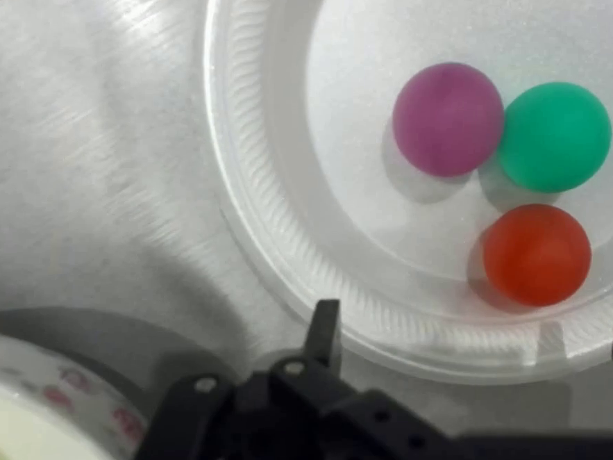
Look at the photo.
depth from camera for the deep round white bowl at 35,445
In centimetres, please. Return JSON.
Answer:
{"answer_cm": 20.6}
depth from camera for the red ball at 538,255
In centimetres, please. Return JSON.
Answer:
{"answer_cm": 18.4}
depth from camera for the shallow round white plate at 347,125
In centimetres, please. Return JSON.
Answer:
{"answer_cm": 19.9}
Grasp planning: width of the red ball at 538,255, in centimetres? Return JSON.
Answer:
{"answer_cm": 4.0}
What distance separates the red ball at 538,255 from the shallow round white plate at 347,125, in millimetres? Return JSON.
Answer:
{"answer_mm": 88}
